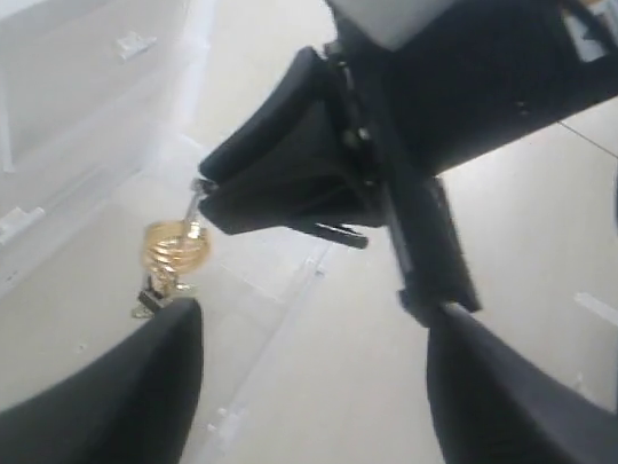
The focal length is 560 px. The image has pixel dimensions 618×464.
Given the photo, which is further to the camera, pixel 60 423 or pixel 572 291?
pixel 572 291

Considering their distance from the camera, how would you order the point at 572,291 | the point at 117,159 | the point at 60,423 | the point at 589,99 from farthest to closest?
1. the point at 572,291
2. the point at 117,159
3. the point at 589,99
4. the point at 60,423

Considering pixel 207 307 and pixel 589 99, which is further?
pixel 207 307

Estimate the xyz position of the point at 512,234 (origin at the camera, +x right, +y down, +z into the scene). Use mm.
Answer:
(221, 2, 608)

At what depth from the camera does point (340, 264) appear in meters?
0.511

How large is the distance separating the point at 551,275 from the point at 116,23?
482 millimetres

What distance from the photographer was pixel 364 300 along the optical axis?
49.3 cm

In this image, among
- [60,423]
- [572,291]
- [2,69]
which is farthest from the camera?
[572,291]

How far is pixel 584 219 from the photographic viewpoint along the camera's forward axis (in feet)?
2.171

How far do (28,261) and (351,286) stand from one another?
9.96 inches

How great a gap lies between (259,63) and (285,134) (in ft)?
1.576

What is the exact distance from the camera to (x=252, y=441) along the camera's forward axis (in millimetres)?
392

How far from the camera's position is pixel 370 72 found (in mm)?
193

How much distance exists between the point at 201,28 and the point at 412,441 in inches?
12.99

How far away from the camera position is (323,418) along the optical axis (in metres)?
0.417

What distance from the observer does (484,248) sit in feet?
1.905

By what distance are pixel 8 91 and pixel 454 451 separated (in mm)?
239

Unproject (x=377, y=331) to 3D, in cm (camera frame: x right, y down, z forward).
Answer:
(5.8, 8.4, 47.7)

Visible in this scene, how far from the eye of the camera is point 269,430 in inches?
15.77

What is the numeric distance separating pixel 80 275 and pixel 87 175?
0.092 meters

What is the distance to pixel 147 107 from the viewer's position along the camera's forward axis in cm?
38.4

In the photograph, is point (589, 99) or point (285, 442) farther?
point (285, 442)

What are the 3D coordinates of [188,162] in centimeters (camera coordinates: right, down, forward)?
(-11.4, -6.6, 53.3)
